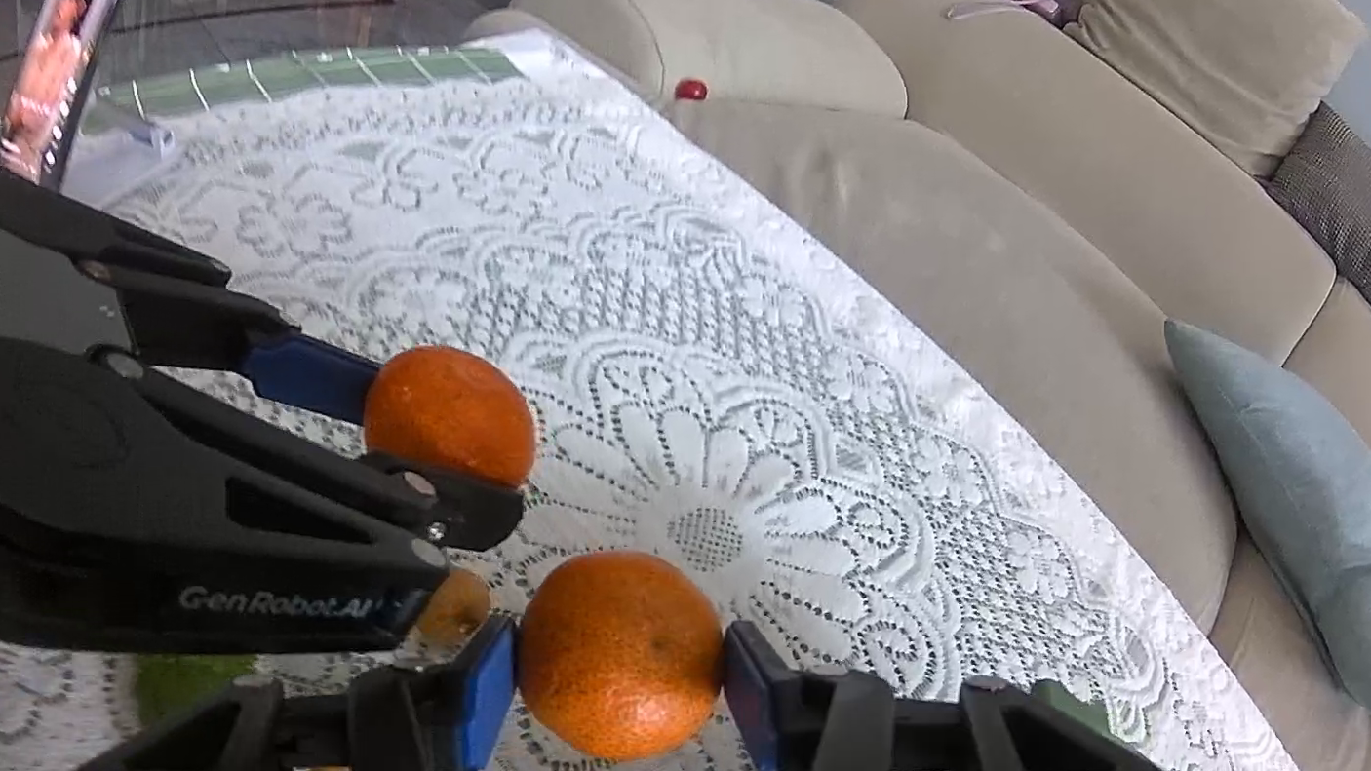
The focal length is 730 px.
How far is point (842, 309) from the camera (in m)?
0.465
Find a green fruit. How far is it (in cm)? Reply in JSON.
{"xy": [171, 683], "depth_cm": 16.0}
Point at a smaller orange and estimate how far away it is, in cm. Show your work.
Pixel: (441, 406)
Edge pixels: (370, 387), (533, 430)
Span in pixels = sqrt((533 - 370)^2 + (430 - 387)^2) = 169 px
True span ≈ 4.3 cm
Depth = focal length * true span / span in pixels = 730 * 4.3 / 169 = 18.6 cm
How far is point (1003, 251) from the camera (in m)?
0.638
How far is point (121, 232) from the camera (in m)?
0.141
